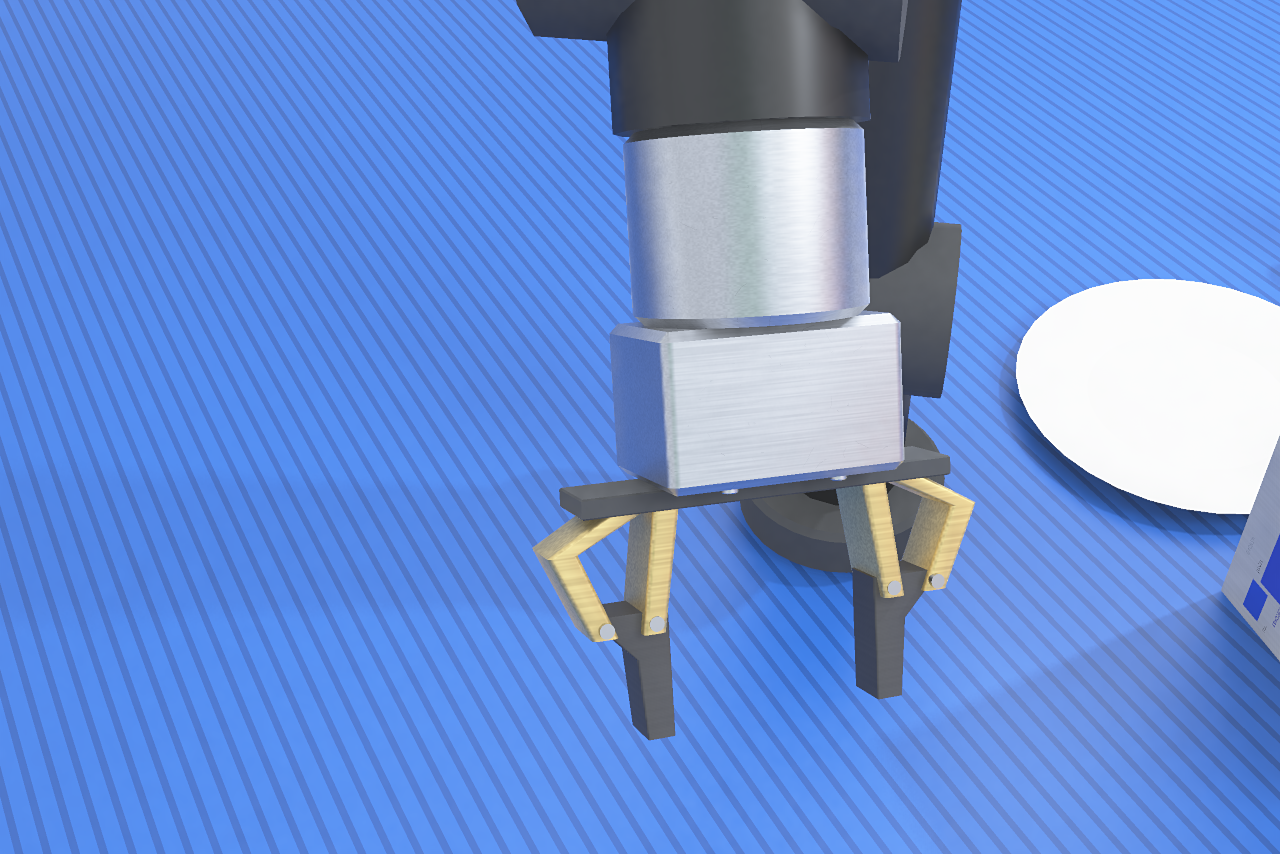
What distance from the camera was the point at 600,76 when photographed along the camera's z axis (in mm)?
1317

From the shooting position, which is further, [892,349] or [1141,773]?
[1141,773]

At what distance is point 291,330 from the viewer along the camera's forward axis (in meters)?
1.074

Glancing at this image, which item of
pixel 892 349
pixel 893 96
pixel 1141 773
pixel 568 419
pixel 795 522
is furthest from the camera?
pixel 568 419

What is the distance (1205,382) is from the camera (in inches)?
39.16

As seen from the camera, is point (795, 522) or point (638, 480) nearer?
point (638, 480)

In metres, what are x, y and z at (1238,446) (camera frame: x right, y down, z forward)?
(0.389, 0.013, 0.950)

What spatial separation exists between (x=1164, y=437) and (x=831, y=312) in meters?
0.631

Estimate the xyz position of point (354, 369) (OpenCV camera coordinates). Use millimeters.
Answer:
(-203, -41, 1040)

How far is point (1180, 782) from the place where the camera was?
2.550 feet

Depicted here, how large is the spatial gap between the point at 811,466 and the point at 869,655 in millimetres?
74

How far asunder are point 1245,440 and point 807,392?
2.122ft

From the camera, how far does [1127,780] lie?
0.779 m

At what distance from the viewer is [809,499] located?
887 mm

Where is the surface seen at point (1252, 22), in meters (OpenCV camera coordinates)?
(0.565, -0.373, 1.347)

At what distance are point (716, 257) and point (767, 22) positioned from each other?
62 mm

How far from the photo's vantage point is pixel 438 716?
0.824 metres

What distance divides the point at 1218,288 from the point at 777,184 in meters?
0.761

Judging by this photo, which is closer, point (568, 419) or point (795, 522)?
point (795, 522)

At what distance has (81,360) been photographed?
41.62 inches

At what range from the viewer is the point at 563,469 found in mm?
961

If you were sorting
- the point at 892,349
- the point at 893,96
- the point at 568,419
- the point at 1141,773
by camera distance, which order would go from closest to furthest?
the point at 892,349, the point at 893,96, the point at 1141,773, the point at 568,419

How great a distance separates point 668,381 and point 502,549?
1.747 feet
